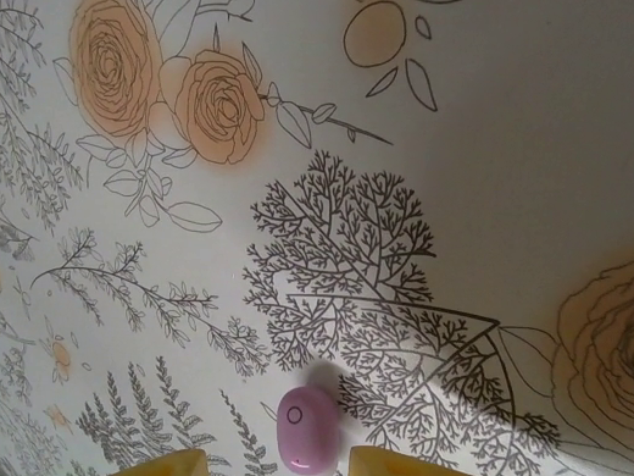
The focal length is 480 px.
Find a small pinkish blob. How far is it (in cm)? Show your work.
Position in the image: (309, 415)
Opposite edges: (307, 386), (307, 475)
Span in pixels = 475 - 386 = 89 px
True span ≈ 2.1 cm
Depth = focal length · true span / span in pixels = 480 · 2.1 / 89 = 11.3 cm
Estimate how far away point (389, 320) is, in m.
0.107
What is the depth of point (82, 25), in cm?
13.6
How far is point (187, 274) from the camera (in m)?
0.143
